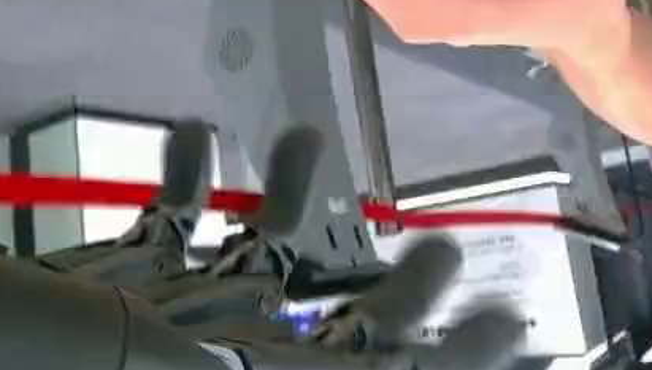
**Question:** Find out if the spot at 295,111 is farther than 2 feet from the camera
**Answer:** Yep.

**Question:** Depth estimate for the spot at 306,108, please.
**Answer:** 4.5 feet.

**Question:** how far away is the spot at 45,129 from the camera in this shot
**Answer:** 10.5 feet.

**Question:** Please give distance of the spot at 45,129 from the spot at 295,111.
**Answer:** 7.4 feet.

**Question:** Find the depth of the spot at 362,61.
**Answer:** 7.5 feet.

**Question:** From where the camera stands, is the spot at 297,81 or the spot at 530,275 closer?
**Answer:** The spot at 297,81.

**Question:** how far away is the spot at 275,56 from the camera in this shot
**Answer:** 4.4 feet.

